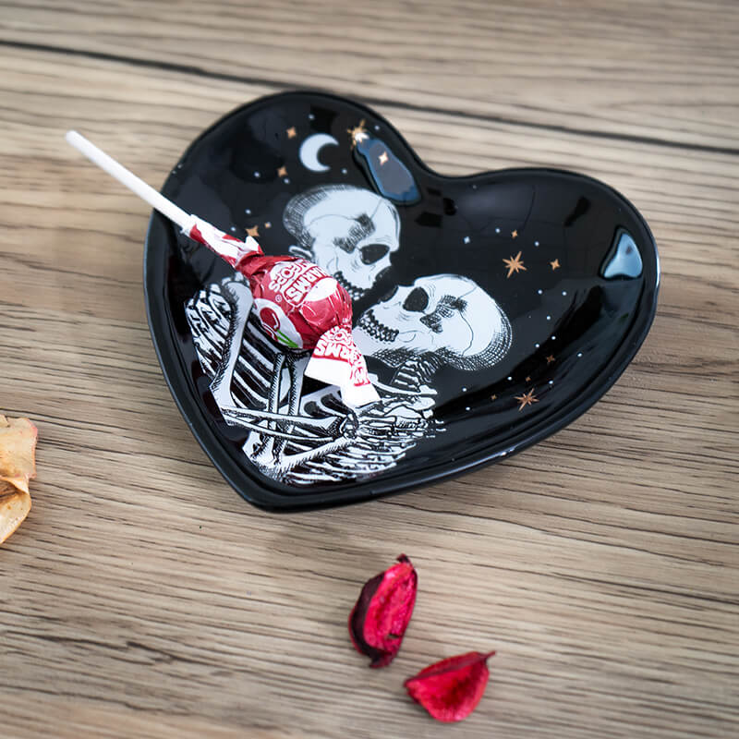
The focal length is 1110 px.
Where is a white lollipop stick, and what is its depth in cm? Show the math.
Location: (166, 205)
Opposite edges: (65, 137), (242, 255)
Span in pixels = sqrt((242 - 65)^2 + (255 - 137)^2) = 213 px
Real span: about 5.2 cm
Distance from the camera = focal length * real span / span in pixels = 1110 * 5.2 / 213 = 27.1 cm
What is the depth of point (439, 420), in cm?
26.2
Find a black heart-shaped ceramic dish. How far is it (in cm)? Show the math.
Location: (417, 288)
Opposite edges: (148, 296), (654, 310)
Span in pixels = sqrt((654 - 148)^2 + (310 - 296)^2) = 506 px
Real span: about 12.5 cm
Distance from the camera = focal length * real span / span in pixels = 1110 * 12.5 / 506 = 27.4 cm
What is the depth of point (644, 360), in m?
0.284
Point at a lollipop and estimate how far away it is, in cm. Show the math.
Location: (274, 289)
Opposite edges: (69, 131), (377, 394)
Span in pixels = sqrt((377 - 69)^2 + (394 - 131)^2) = 405 px
Real span: about 9.5 cm
Distance from the camera = focal length * real span / span in pixels = 1110 * 9.5 / 405 = 26.0 cm
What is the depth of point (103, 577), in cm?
25.3
